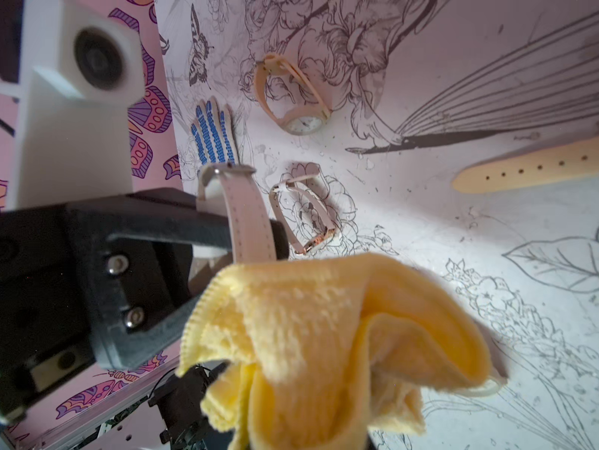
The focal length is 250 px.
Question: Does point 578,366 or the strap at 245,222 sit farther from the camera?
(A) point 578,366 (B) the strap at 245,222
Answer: A

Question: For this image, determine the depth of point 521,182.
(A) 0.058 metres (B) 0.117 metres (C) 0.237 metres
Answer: B

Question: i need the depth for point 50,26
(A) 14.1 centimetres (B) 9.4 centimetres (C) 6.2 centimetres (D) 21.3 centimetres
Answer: B

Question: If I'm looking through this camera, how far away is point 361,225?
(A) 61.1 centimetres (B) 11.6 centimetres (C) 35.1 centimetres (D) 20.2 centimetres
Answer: D

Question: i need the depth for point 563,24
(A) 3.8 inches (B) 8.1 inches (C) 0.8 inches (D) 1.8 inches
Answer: A

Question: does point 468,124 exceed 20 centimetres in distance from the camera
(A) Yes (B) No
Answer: B

